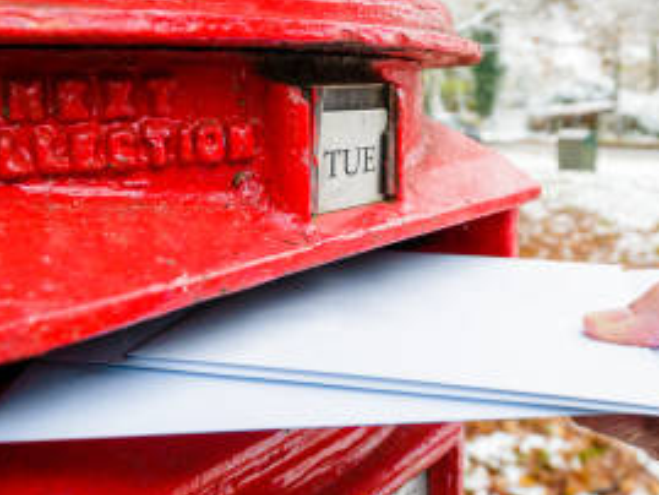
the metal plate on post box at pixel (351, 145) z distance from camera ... 50 cm
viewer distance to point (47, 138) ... 43 cm
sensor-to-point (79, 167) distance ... 44 cm
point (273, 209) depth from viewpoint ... 47 cm
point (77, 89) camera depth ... 44 cm
